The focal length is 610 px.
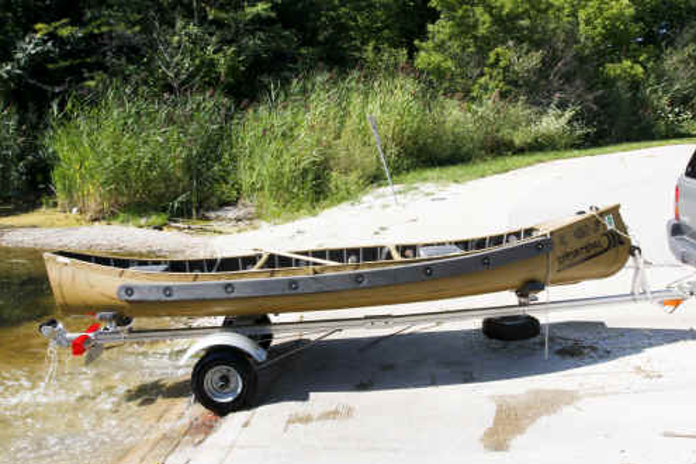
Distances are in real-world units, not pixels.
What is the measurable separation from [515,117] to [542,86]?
8.25 feet

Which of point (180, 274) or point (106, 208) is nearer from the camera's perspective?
point (180, 274)

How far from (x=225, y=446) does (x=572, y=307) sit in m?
2.86

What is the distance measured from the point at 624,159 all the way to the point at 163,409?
1196 centimetres

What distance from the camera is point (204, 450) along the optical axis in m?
4.27

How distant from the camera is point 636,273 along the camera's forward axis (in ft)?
16.7

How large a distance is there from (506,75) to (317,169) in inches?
325

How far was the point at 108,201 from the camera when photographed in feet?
43.6

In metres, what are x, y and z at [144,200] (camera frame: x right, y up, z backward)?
(-4.45, 0.70, -13.45)

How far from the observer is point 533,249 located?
4.67 meters

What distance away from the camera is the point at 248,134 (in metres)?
14.1

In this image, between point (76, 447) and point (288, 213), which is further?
point (288, 213)

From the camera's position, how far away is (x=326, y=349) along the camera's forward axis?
589 centimetres

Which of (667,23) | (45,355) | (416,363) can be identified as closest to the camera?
(416,363)

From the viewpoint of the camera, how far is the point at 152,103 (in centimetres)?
1590

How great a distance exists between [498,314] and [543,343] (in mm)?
792

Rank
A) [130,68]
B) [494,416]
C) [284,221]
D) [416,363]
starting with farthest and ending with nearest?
1. [130,68]
2. [284,221]
3. [416,363]
4. [494,416]

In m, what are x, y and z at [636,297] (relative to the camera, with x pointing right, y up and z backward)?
(2.37, -0.54, -4.96)

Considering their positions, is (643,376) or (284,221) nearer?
(643,376)

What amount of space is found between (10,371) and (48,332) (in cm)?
182

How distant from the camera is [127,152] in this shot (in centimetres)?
1321

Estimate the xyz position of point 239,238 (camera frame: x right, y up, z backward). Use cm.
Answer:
(-194, -11, -1103)

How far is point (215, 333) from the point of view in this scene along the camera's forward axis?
483 centimetres
